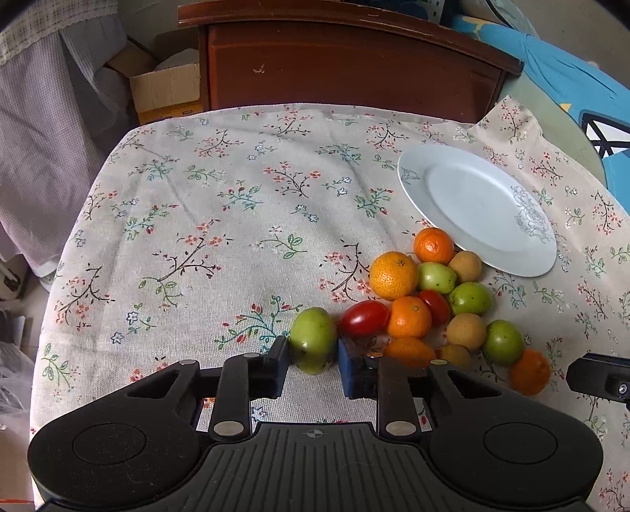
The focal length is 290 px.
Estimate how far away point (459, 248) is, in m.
0.225
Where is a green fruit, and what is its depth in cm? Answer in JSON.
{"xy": [312, 335], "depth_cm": 14.3}
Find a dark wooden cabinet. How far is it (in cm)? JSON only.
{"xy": [347, 66], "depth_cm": 30.7}
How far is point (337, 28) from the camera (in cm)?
25.8
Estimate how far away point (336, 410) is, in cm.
14.8
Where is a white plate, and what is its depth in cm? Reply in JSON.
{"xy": [472, 205], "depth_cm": 27.4}
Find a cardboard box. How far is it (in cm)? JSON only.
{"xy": [169, 91], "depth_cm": 37.4}
